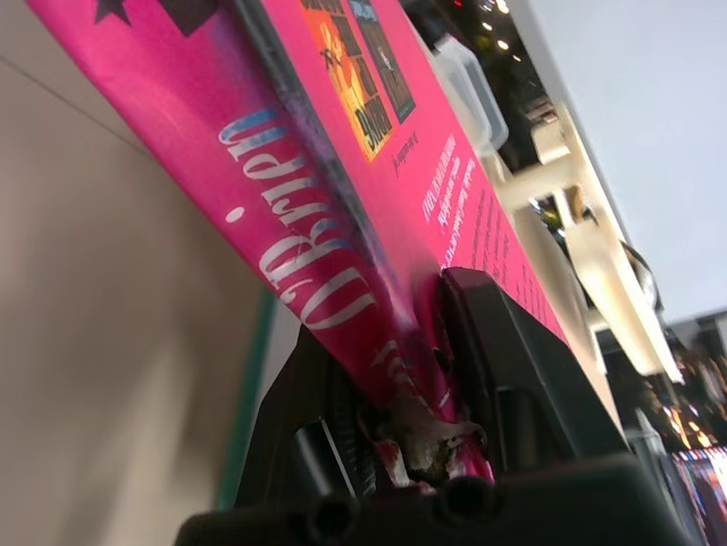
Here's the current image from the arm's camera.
Distance of the spot at pixel (135, 214) relative to the pink cover at (340, 171)? Answer in cm. No need to be exact.
=> 9 cm.
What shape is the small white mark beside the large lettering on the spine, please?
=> It is a small round dot.
Please report the distance between the lens and the spot at pixel (38, 371). Answer in cm. No need to be exact.
=> 9 cm.
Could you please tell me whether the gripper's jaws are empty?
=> No, they are not.
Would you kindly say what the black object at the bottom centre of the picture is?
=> It is the gripper, with its dark jaws closed around something.
Say which is nearer to the lens: the pink cover at (340, 171) or the spot at pixel (67, 489).
=> The pink cover at (340, 171).
What is the depth value of the spot at pixel (468, 306)? Answer in cm. No need to be exact.
=> 7 cm.
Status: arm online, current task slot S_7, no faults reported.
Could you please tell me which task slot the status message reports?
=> The reported task slot is S_7.
